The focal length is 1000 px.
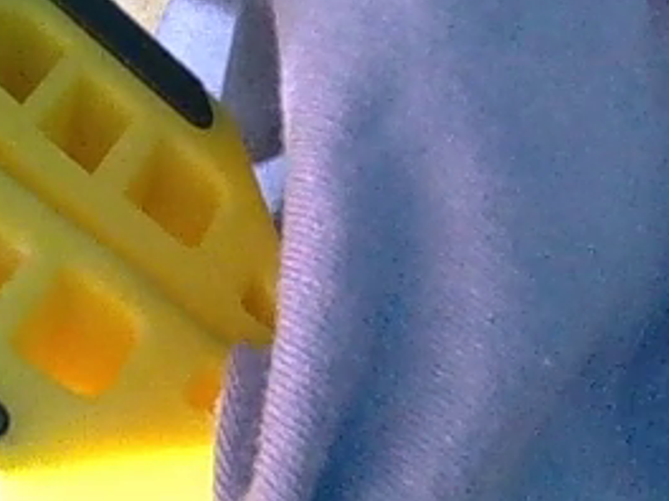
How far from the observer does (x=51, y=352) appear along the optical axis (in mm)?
90

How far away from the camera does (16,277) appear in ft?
0.29

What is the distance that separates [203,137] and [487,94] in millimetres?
33

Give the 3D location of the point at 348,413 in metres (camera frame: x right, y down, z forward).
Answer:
(0.001, 0.012, 0.074)

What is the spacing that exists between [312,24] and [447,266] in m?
0.03

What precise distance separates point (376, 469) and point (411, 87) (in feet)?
0.11

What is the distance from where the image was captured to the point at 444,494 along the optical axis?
7.5cm

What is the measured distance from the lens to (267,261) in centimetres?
10.7

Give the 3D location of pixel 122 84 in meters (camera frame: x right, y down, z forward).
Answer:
(-0.023, -0.018, 0.105)

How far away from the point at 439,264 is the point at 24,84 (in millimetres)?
52

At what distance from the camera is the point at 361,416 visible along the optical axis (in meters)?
0.07

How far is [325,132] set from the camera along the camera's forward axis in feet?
0.27

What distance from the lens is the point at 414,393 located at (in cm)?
7.8

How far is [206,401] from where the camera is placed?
0.09m

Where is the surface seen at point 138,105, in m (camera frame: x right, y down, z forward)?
(-0.021, -0.016, 0.105)

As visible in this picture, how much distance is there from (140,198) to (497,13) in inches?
1.64

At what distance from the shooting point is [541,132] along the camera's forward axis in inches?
3.80
